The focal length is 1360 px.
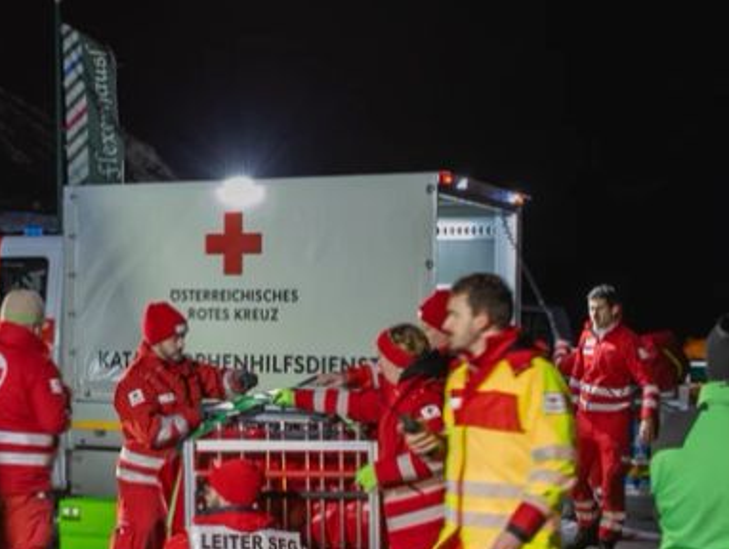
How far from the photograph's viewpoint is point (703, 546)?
148 inches

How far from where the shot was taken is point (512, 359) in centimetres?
468

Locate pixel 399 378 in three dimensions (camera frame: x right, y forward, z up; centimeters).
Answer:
(14, 554, -42)

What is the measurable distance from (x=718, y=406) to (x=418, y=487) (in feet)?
5.68

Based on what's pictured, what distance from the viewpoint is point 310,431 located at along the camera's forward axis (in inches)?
237

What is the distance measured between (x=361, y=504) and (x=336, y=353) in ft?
9.66

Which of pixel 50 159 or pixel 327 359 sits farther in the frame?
pixel 50 159

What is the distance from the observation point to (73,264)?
30.8ft

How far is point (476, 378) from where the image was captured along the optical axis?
4716 millimetres

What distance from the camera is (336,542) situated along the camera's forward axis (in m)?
5.91

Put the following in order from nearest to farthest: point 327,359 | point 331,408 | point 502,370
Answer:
point 502,370, point 331,408, point 327,359

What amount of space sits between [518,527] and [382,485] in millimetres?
822

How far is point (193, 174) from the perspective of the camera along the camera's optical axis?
54.9 meters

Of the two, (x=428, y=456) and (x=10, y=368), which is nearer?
(x=428, y=456)

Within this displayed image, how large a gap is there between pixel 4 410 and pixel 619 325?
5.51m

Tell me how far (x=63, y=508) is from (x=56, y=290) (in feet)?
7.69

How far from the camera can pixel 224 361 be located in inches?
354

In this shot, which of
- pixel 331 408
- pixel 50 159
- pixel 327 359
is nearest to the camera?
pixel 331 408

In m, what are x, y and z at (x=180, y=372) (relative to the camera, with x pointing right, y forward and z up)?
(-0.92, 6.75, -0.49)

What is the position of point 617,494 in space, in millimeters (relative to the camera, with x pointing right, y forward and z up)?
(1785, 9831, -1575)

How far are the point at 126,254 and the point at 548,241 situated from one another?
71.1 m

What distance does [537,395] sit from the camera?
461cm
